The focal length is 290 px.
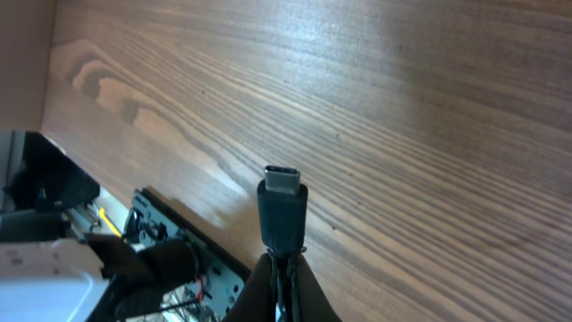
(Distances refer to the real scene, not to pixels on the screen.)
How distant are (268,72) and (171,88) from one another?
0.173 meters

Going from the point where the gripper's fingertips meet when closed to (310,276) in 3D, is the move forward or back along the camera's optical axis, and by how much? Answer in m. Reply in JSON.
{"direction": "back", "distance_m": 0.020}

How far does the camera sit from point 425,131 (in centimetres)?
26.3

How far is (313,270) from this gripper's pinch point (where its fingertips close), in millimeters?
253

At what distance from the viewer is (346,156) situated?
302 mm

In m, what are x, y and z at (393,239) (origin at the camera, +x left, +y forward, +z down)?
(-0.108, 0.283, 0.077)

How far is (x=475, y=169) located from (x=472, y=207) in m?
0.033

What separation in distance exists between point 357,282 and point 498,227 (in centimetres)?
14.0

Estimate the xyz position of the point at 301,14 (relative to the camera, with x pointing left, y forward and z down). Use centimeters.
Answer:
(-2.0, 32.0, -16.1)

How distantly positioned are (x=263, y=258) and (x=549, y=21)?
0.280 m

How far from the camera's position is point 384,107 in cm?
28.0

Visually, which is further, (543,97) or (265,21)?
(265,21)

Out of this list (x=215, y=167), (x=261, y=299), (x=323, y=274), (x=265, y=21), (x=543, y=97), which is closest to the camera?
(x=261, y=299)

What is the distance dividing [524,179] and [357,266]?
0.546 ft

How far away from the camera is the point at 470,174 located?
248 mm

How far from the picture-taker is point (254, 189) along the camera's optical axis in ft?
1.193

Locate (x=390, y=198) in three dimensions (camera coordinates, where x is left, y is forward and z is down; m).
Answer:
(-0.104, 0.282, 0.037)

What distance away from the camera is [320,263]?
32.4 cm

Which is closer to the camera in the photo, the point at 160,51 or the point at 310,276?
the point at 310,276

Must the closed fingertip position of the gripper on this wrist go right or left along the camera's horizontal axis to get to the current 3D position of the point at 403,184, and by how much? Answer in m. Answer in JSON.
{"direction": "right", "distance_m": 0.115}

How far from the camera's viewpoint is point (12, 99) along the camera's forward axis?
612mm

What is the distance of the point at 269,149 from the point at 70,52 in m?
0.512

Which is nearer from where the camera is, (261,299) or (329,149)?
(261,299)

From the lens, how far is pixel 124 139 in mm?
496

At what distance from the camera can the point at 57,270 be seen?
8.99 inches

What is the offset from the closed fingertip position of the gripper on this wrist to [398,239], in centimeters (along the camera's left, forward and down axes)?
(-11.2, 18.5, 4.2)

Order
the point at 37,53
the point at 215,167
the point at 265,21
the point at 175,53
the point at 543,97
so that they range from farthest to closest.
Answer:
the point at 37,53 > the point at 175,53 > the point at 215,167 > the point at 265,21 > the point at 543,97
